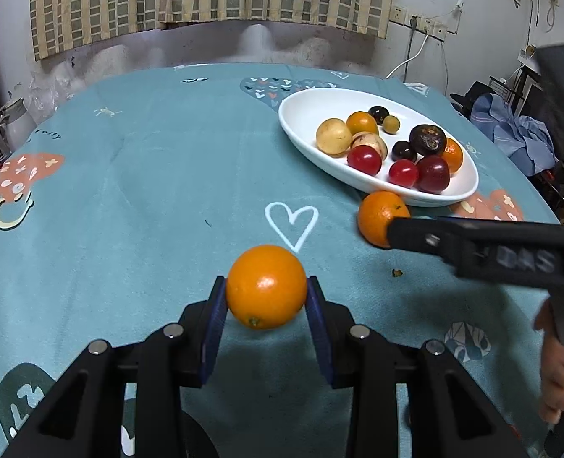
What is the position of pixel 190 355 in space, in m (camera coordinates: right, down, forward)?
(-0.028, 0.040, 0.070)

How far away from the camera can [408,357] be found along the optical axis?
72 millimetres

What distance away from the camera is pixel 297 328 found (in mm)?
146

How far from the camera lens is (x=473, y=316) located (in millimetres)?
153

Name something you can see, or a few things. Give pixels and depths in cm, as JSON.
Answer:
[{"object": "tangerine", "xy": [377, 217], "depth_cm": 17.8}, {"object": "plate", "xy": [308, 116], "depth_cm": 30.8}]

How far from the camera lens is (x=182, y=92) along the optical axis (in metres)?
0.36

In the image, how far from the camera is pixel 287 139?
0.28 meters

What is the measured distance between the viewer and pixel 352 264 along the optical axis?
7.09 inches

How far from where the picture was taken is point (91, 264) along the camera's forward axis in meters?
0.15

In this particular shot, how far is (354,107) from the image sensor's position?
348 millimetres

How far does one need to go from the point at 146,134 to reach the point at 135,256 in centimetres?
17.8

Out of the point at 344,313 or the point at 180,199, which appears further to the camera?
the point at 180,199

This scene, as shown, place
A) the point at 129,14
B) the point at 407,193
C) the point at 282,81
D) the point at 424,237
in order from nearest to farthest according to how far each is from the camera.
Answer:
the point at 424,237, the point at 407,193, the point at 282,81, the point at 129,14

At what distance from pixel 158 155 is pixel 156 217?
0.297 ft

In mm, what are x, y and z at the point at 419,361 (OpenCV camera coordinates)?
(45, 44, 68)

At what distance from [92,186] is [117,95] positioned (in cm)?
27.1

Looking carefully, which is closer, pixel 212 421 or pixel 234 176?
pixel 212 421

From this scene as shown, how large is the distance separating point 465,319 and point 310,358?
0.410 ft
